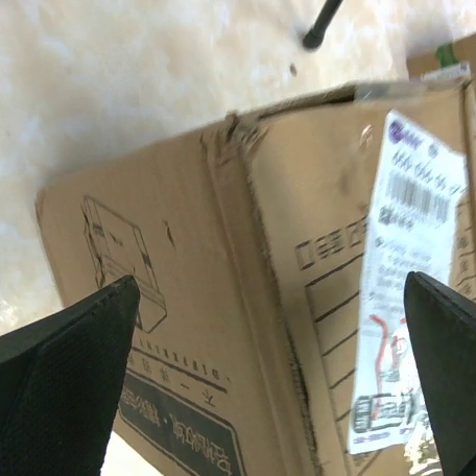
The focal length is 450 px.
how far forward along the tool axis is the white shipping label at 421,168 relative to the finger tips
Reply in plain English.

The white shipping label at 421,168: 59 millimeters.

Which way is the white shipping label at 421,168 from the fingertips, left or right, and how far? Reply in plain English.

Roughly 62 millimeters right for the white shipping label at 421,168.

